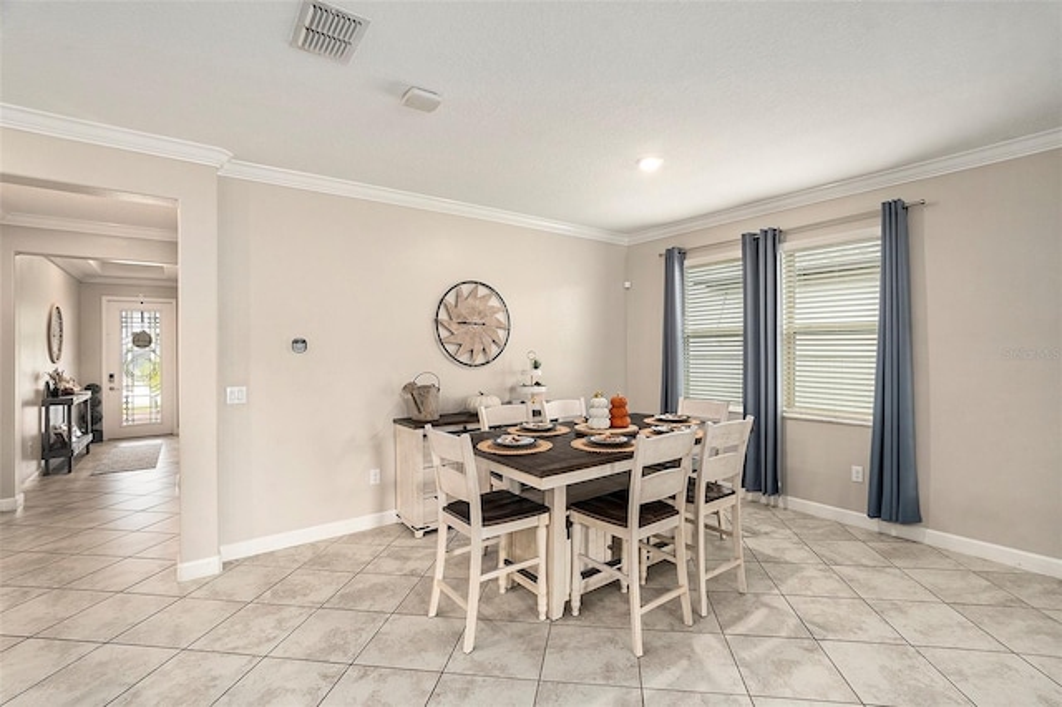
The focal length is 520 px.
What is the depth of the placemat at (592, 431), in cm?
321.5
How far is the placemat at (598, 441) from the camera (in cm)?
275.4
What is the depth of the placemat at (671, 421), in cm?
352.3
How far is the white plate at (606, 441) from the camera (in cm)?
287.7
